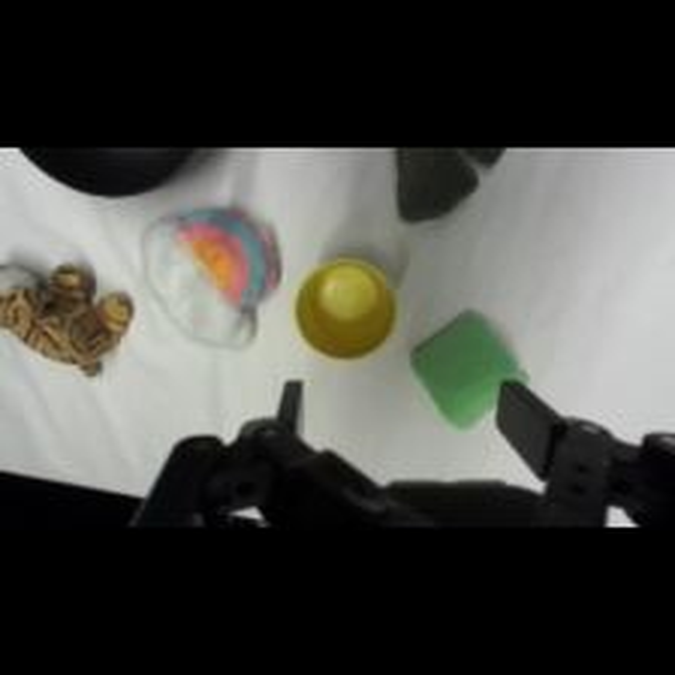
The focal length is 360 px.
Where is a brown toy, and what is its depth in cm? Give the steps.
Pixel: (61, 323)
Endpoints: (33, 349), (81, 272)
Apparent size = √((81 - 33)² + (349 - 272)²) = 91 px
Real size ≈ 8.0 cm
Depth = focal length × real size / apparent size = 360 × 8.0 / 91 = 31.6 cm
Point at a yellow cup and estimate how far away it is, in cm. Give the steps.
Pixel: (348, 311)
Endpoints: (302, 288), (391, 332)
Apparent size = √((391 - 302)² + (332 - 288)²) = 99 px
Real size ≈ 8.8 cm
Depth = focal length × real size / apparent size = 360 × 8.8 / 99 = 32.0 cm
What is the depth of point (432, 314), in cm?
35.4
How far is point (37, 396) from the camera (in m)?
0.411
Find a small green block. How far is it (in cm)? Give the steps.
Pixel: (465, 366)
Endpoints: (433, 396), (500, 344)
Apparent size = √((500 - 433)² + (396 - 344)²) = 85 px
Real size ≈ 7.6 cm
Depth = focal length × real size / apparent size = 360 × 7.6 / 85 = 32.2 cm
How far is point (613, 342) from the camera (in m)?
0.350
